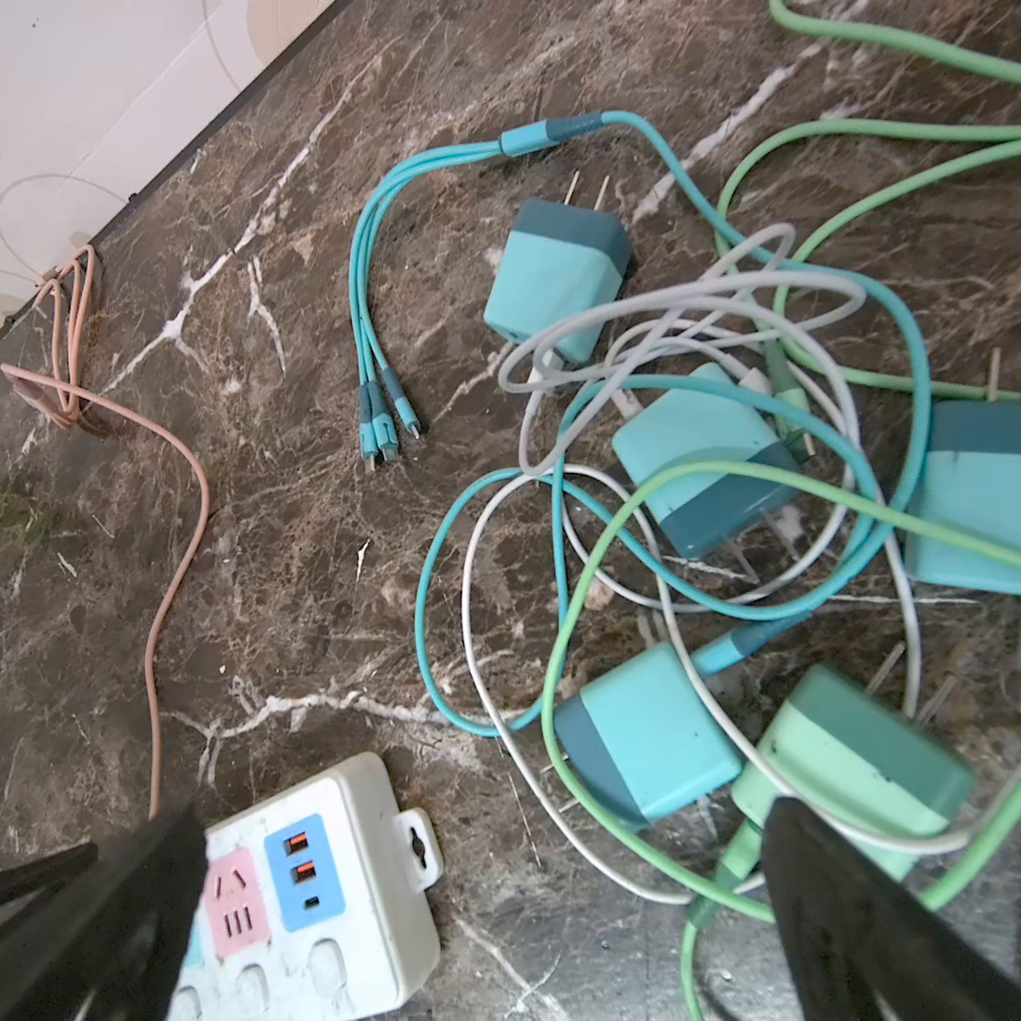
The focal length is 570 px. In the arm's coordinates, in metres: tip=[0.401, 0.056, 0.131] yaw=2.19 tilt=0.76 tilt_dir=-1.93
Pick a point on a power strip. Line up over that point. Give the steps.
Power strip: pixel (321, 892)
Going straight down, the gripper lands at: (624, 725)
Gap right in the picture ~ -0.114 m
Gap up in the picture ~ -0.067 m
Picture right, in the arm's axes = (cos(yaw), sin(yaw)) = (cos(2.19), sin(2.19)) = (-0.580, 0.814)
Picture up, in the arm's axes = (-sin(yaw), cos(yaw)) = (-0.814, -0.580)
Move = gap right * picture right + gap up * picture up = -0.114 * (-0.580, 0.814) + (-0.067) * (-0.814, -0.580) = (0.121, -0.054) m
Target = tip + move = (0.401, 0.056) + (0.121, -0.054) = (0.522, 0.002) m
Distance to move = sqrt(0.121**2 + (-0.054)**2) = 0.133 m
Already lined up (within 0.02 m)? 0.133 >= 0.02, so no
